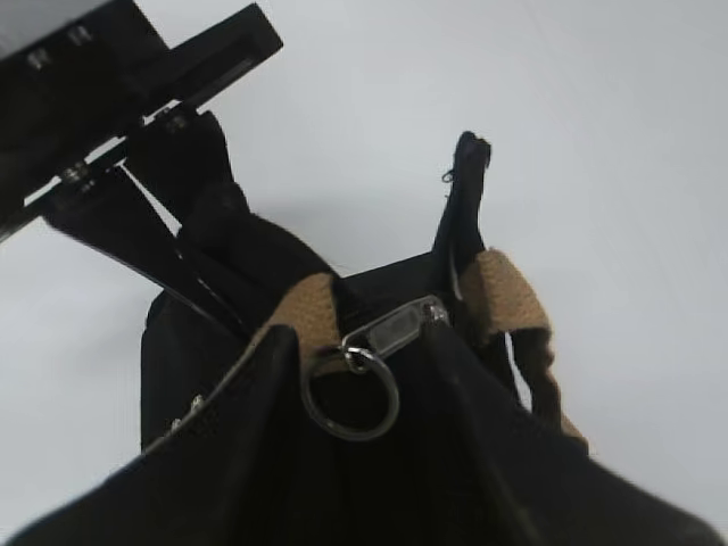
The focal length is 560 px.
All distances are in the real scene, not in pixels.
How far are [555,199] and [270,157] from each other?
205 millimetres

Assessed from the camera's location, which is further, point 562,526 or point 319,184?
point 319,184

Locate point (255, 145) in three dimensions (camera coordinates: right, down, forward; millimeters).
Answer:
(-79, -76, 395)

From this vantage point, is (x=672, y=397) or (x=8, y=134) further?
(x=672, y=397)

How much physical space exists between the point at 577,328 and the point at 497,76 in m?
0.211

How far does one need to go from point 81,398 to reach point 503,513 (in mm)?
293

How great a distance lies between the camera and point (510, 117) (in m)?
0.431

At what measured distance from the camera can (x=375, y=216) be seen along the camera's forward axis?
0.381m

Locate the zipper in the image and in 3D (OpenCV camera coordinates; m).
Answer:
(393,330), at (0.007, 0.020, 0.141)

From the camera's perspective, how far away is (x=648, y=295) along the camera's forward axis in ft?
1.224

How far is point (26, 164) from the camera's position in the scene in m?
0.156

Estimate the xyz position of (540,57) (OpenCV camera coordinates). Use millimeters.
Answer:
(144, -161, 465)

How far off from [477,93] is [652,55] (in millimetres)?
172

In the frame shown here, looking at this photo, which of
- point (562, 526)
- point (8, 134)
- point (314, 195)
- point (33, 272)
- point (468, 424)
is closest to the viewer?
point (562, 526)

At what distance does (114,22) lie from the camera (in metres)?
0.164

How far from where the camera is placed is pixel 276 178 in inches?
15.20

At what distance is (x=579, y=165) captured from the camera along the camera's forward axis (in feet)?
1.367

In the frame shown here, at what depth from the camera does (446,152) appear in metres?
0.409
